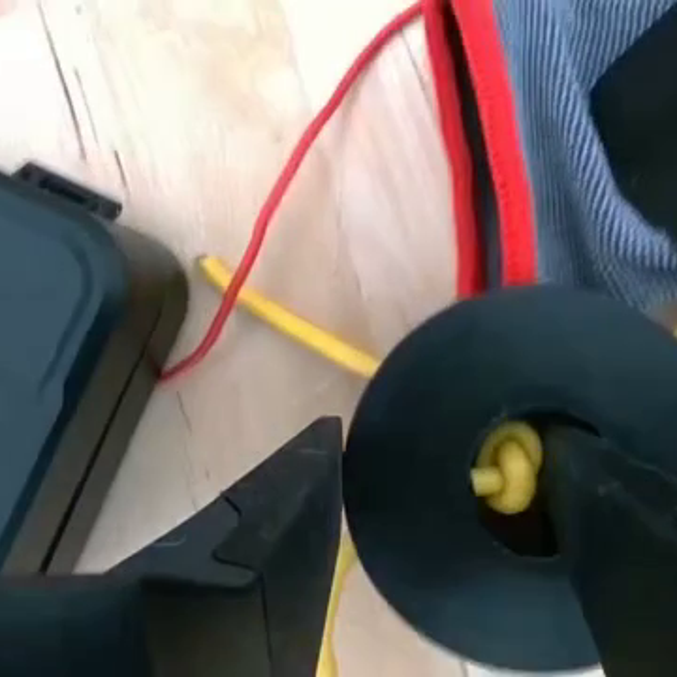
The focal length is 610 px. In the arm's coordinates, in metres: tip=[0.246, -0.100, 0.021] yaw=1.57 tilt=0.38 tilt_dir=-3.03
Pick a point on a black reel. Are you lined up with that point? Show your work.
Black reel: at (540, 469)
Spot straight below the gripper: (449, 445)
Error right in the image ~ 0.015 m
Error up in the image ~ -0.003 m
Image right, in the arm's axes = (cos(yaw), sin(yaw)) = (cos(1.57), sin(1.57)) = (0.001, 1.000)
Image up, in the arm's axes = (-sin(yaw), cos(yaw)) = (-1.000, 0.001)
Move = error right * image right + error up * image up = 0.015 * (0.001, 1.000) + (-0.003) * (-1.000, 0.001) = (0.003, 0.015) m
Goal = tip + move = (0.246, -0.100) + (0.003, 0.015) = (0.249, -0.085) m
Length of the move = sqrt(0.003**2 + 0.015**2) = 0.015 m
Lined up (within 0.02 m)? 0.015 < 0.02, so yes
